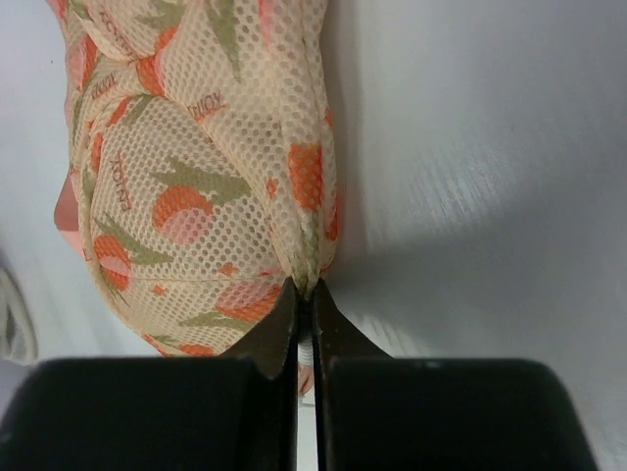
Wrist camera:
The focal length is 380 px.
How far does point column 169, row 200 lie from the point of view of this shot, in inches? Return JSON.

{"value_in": 5.9}

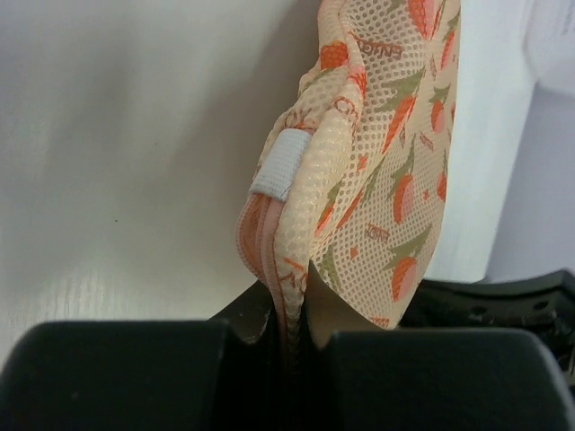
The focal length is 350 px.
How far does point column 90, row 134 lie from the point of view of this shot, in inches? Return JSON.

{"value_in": 5.2}

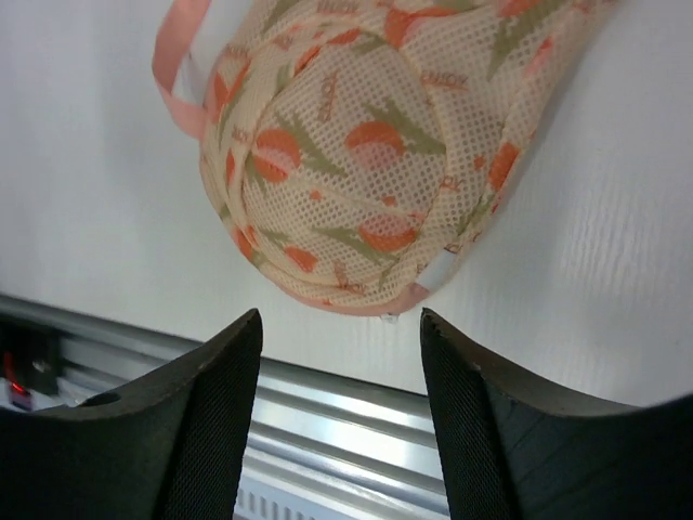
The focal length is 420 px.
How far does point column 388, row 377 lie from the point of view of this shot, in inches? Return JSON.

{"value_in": 10.2}

